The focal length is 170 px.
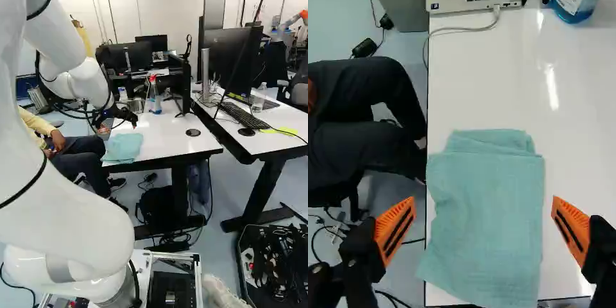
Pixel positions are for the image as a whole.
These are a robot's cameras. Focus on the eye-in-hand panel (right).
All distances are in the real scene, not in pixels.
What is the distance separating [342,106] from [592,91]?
745 mm

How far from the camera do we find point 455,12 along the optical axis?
41.1 cm

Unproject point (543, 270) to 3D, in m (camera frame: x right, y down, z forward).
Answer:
(0.124, 0.178, 0.238)

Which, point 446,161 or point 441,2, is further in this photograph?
point 441,2

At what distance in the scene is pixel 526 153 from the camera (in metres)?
0.289

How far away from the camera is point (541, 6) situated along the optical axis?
1.299ft

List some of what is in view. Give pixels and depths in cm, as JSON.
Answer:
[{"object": "green towel", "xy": [487, 216], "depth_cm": 26.2}, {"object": "table", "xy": [609, 136], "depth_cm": 28.6}]

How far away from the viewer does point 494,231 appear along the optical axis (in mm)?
253

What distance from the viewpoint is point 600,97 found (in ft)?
1.019

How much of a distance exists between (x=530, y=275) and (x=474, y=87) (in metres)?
0.342

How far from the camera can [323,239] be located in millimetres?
1095

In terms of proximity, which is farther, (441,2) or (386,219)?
(441,2)

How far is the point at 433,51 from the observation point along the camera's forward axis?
393 mm

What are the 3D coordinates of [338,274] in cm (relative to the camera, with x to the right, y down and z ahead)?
(-7.5, 7.4, 10.7)

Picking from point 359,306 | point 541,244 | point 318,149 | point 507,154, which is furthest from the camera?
point 318,149

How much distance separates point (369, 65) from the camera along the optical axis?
66.0cm

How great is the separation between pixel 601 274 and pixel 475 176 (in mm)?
211

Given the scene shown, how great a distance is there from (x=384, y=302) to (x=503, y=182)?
1.136 m
